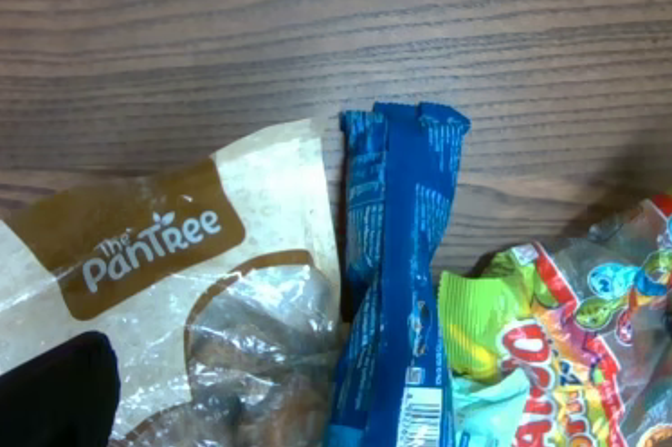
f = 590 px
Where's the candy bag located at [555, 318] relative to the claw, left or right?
Right for the candy bag located at [555, 318].
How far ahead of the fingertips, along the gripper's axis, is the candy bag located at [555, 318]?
I'd say 14cm.
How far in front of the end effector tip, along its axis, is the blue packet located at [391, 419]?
That'd be 8cm.
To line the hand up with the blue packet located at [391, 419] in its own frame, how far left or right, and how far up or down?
Shift 1cm to the left and 11cm down.
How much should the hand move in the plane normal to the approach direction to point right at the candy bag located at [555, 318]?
Move 6cm to the right and 11cm down.
